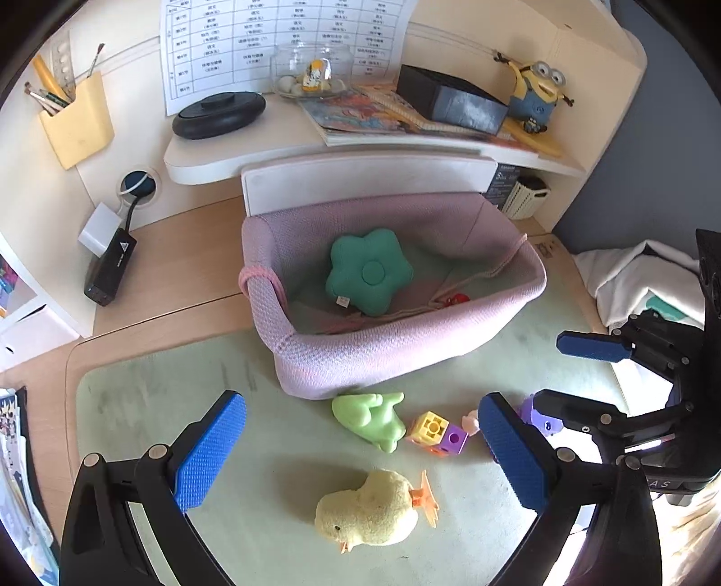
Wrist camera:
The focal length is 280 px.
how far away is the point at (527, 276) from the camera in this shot Somewhere near 23.7 cm.
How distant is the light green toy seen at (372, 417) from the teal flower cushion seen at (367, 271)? It comes to 12.5 cm.
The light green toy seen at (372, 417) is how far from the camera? 20.4 cm, roughly.
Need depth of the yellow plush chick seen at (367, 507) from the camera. Around 14.2 cm.
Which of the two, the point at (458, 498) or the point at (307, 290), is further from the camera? The point at (307, 290) lies farther out.
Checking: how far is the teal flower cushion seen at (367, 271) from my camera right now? Somewhere near 24.5 cm.
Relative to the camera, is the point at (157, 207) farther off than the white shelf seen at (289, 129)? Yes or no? Yes.
